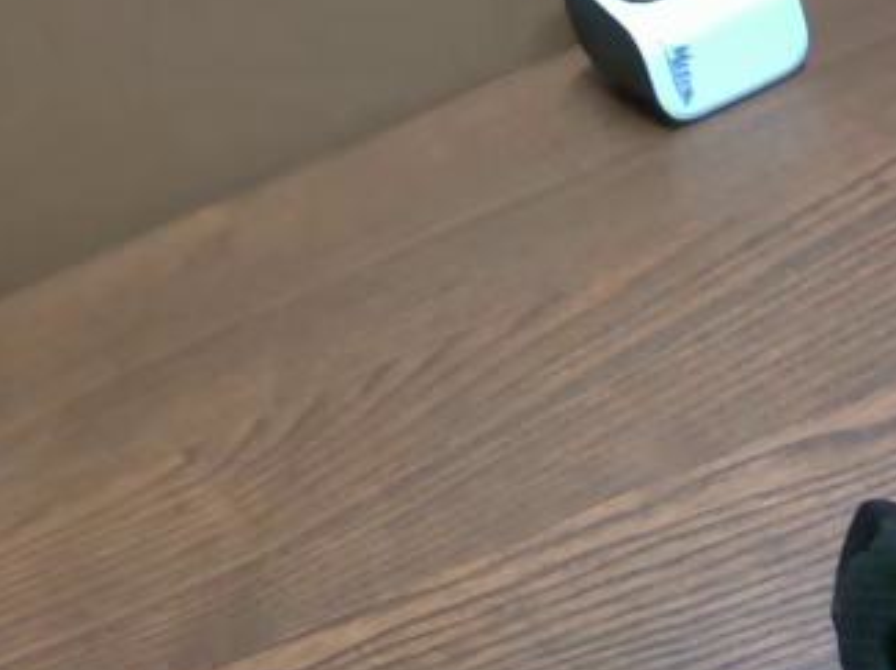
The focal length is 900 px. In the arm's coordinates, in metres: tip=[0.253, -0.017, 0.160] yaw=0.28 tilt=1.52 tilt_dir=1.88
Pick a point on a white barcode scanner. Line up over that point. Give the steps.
White barcode scanner: at (685, 9)
Going straight down, the gripper lands: below the picture
Gap right in the picture ≈ 0.142 m
Gap up in the picture ≈ 0.391 m
Picture right, in the arm's axes = (cos(yaw), sin(yaw)) = (cos(0.28), sin(0.28)) = (0.961, 0.276)
Picture up, in the arm's axes = (-sin(yaw), cos(yaw)) = (-0.276, 0.961)
Move = gap right × picture right + gap up × picture up = 0.142 × (0.961, 0.276) + 0.391 × (-0.276, 0.961) = (0.029, 0.415) m
New position = tip + move = (0.253, -0.017) + (0.029, 0.415) = (0.282, 0.398) m
Distance to move = √(0.029² + 0.415²) = 0.416 m
Lined up before the move (within 0.02 m)? 0.416 ≥ 0.02, so no
